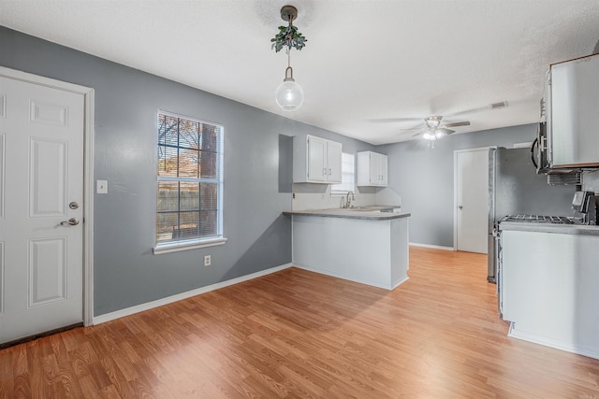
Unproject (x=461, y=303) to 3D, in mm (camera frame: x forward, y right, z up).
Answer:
(2818, 1741, -1114)

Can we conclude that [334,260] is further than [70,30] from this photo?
Yes

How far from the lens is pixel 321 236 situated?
12.9 feet

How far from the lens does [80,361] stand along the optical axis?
1.86 metres

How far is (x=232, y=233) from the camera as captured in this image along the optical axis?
348cm

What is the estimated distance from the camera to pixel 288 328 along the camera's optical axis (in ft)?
7.54

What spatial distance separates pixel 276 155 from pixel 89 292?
276 centimetres

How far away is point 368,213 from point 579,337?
2113mm

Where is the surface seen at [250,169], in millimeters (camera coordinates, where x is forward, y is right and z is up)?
(3701, -692, 422)

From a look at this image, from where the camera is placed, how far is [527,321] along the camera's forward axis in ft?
6.89

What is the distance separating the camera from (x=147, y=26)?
1979mm

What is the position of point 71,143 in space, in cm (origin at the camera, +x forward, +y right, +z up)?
(230, -200, 49)

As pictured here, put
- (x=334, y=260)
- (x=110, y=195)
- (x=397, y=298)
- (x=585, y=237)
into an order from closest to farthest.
(x=585, y=237)
(x=110, y=195)
(x=397, y=298)
(x=334, y=260)

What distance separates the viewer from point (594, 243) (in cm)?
185

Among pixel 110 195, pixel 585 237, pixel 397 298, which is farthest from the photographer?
pixel 397 298

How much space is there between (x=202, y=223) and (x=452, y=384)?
2.81 metres

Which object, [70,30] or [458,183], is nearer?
[70,30]

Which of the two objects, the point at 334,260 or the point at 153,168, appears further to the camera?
the point at 334,260

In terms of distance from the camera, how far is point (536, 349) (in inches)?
77.7

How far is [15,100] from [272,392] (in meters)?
2.85

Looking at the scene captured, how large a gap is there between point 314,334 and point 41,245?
2383 mm

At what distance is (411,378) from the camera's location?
165 cm

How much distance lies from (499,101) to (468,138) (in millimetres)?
1930
